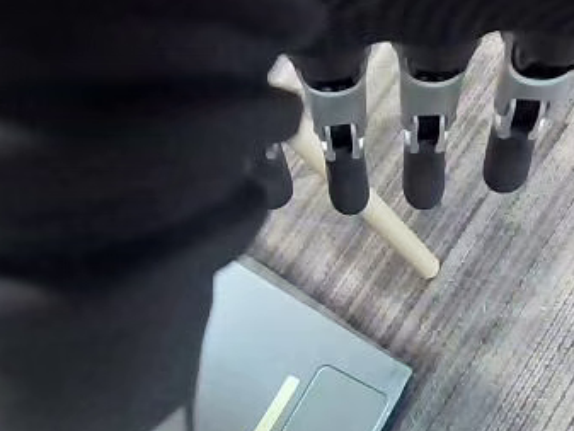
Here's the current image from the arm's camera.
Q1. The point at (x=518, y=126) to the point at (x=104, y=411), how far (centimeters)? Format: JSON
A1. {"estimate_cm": 12.5}

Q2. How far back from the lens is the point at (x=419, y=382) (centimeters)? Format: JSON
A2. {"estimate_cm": 47.0}

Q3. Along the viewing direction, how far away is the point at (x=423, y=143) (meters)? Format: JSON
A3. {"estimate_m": 0.166}

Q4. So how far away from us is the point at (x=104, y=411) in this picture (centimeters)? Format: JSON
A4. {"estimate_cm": 7.0}

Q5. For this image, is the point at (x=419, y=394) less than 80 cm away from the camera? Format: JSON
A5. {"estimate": true}

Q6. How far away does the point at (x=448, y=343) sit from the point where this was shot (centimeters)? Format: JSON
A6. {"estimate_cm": 47.4}

